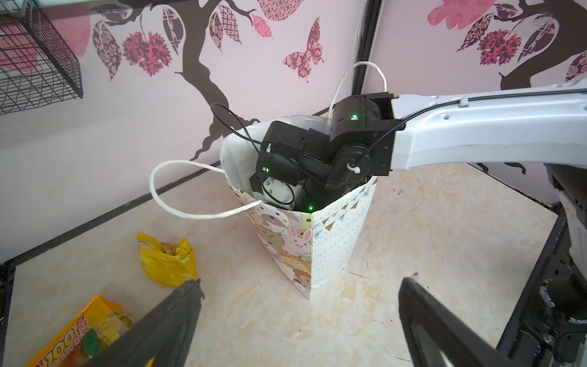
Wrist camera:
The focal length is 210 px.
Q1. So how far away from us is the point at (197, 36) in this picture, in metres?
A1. 0.482 metres.

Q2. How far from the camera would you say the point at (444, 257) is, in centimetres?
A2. 46.1 centimetres.

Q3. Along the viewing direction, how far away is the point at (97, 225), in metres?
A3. 0.516 metres.

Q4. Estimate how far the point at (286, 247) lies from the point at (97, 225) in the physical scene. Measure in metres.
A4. 0.536 metres.

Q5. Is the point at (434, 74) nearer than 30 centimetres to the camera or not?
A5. No.

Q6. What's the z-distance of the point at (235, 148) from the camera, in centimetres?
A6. 32.0 centimetres.

